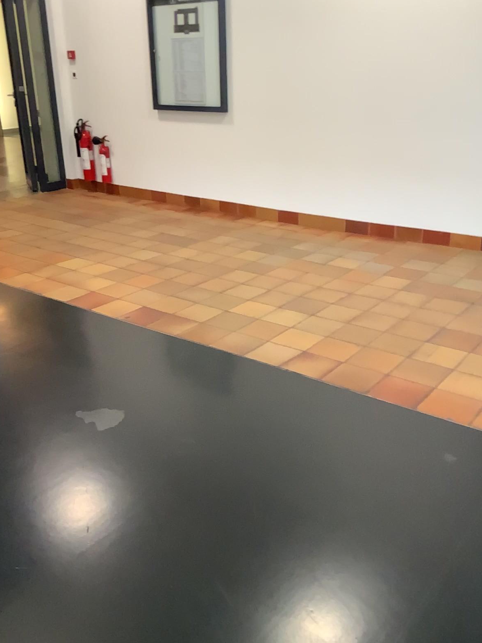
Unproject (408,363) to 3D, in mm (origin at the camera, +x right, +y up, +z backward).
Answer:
(885, -221, -3428)

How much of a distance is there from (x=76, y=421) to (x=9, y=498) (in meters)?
0.57

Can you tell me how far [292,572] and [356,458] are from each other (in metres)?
0.70

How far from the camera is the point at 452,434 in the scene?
2.78 m

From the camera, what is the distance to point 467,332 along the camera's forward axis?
12.5ft

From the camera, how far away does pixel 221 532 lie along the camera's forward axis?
2.21 metres

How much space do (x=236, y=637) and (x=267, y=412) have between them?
1269mm

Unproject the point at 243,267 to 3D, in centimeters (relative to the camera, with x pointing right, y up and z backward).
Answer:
(2, 41, -499)

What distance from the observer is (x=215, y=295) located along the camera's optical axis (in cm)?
443

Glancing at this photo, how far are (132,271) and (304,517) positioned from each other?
10.0 feet

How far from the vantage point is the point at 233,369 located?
11.1ft

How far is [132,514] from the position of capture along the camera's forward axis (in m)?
2.30

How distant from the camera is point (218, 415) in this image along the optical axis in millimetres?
2957

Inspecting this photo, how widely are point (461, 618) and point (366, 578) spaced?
0.29 meters

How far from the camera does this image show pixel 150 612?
1.89 metres

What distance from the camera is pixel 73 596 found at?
1945mm

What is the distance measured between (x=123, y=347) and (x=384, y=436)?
1593 millimetres

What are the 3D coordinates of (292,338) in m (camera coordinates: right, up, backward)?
(0.30, -0.10, -3.74)
